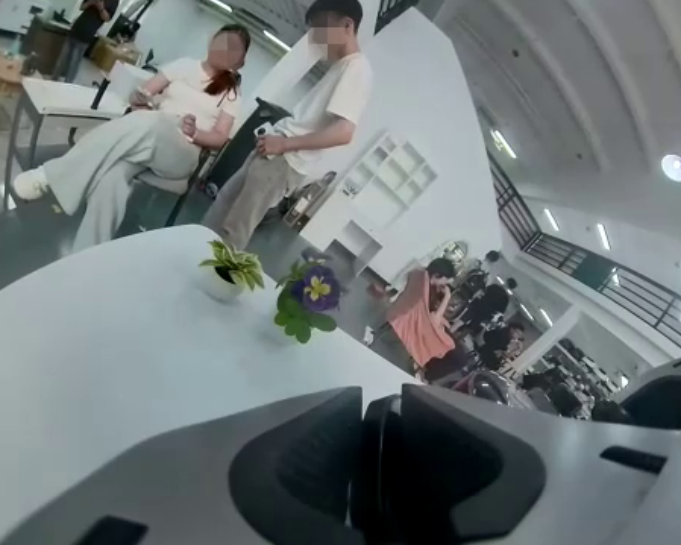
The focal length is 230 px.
**Guess how far pixel (x=257, y=234) is from the lens. In meters, please. Round it.**
2.3

**Estimate the camera's range to pixel (x=549, y=274). In meters, please. Round it.**
4.0

**the camera and pixel (x=285, y=237) more than 1 meter apart?**
Yes

**depth check: pixel (x=528, y=84) beyond pixel (x=372, y=152)?**
Yes

**which one is more distant pixel (x=548, y=137) or pixel (x=373, y=56)**
pixel (x=548, y=137)

**Between pixel (x=528, y=84) and pixel (x=373, y=56), how far is it? In meters, please. Round it.**
4.5

**Pixel (x=548, y=137) is how far from pixel (x=257, y=234)? In meters, please. Round it.**
7.6

